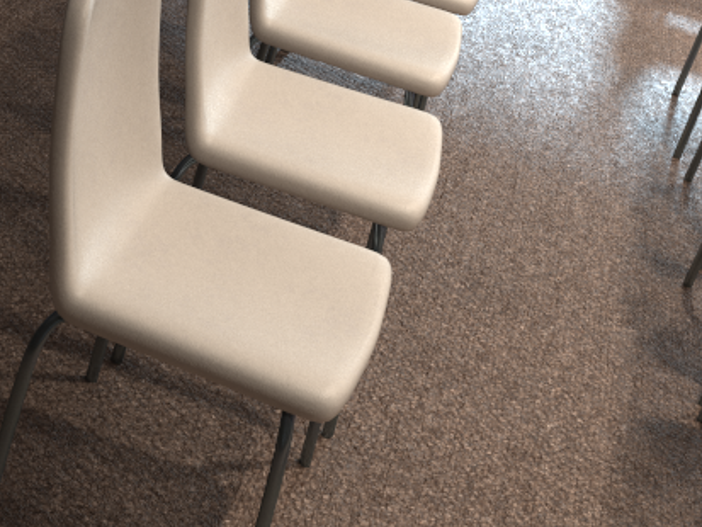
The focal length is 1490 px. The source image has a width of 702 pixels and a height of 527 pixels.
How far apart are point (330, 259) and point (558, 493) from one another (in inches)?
29.4

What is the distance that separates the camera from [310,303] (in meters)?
2.34

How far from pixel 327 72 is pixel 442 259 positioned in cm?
94

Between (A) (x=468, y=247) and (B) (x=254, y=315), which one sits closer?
(B) (x=254, y=315)

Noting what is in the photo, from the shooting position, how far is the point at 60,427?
265 centimetres

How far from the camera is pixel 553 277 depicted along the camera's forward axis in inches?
142

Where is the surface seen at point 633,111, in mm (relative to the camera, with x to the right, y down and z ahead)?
(853, -465, 4629)

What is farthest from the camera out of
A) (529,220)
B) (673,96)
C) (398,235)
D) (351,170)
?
(673,96)

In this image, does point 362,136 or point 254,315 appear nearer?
point 254,315

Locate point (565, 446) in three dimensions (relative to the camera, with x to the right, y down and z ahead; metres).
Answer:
(0.40, 0.34, 3.04)

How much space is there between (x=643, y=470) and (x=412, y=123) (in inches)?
31.0

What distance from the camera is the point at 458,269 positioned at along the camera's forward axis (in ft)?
11.5

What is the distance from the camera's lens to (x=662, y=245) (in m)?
3.90

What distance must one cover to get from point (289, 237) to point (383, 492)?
553 millimetres

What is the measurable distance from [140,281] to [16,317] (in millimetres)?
710

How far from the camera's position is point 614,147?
4358 millimetres

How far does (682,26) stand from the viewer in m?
5.47

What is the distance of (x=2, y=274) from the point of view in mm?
2979

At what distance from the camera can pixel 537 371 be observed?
10.6 feet

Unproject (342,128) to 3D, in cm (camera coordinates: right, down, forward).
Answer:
(-2, -26, 290)

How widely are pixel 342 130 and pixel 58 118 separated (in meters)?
0.94

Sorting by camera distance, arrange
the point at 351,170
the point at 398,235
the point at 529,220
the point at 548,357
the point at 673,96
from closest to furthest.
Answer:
the point at 351,170
the point at 548,357
the point at 398,235
the point at 529,220
the point at 673,96

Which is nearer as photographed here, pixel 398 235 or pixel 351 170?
pixel 351 170
